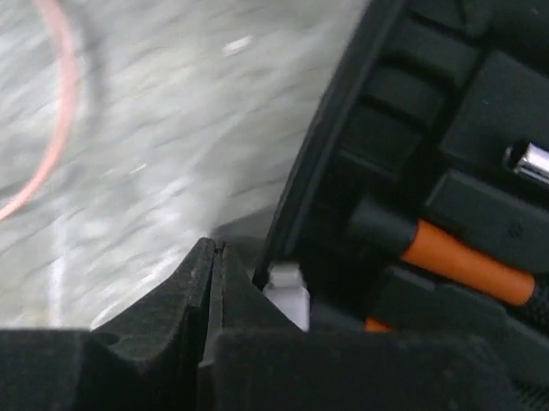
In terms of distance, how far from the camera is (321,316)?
13.8 cm

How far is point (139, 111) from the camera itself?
0.464ft

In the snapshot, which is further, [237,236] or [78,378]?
[237,236]

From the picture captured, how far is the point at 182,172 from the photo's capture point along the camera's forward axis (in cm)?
14.6

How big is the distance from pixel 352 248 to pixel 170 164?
59mm

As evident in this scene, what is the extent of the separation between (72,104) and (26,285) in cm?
6.7

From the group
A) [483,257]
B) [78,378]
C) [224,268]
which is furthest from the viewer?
[483,257]

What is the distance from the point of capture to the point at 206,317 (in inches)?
3.55

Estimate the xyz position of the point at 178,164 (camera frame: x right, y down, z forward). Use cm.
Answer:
(-2.9, -1.2, 14.6)

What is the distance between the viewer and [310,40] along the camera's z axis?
0.435ft

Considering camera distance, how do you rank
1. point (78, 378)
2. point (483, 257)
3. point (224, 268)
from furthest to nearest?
point (483, 257), point (224, 268), point (78, 378)

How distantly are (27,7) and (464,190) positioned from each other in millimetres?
133

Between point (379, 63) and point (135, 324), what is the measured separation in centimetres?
9.2

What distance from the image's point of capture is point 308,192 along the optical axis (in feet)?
0.457

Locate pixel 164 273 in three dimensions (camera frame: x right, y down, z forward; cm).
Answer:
(-3.6, 2.2, 15.7)

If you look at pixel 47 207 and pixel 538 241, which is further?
pixel 47 207

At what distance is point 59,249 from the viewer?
15.7 centimetres

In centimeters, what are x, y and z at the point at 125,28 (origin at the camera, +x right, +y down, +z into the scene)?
(-4.3, -5.1, 13.4)

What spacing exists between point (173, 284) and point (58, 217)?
0.237 ft

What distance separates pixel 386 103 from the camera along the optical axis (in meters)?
0.133

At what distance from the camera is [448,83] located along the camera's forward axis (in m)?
0.130

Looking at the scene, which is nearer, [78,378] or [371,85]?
[78,378]
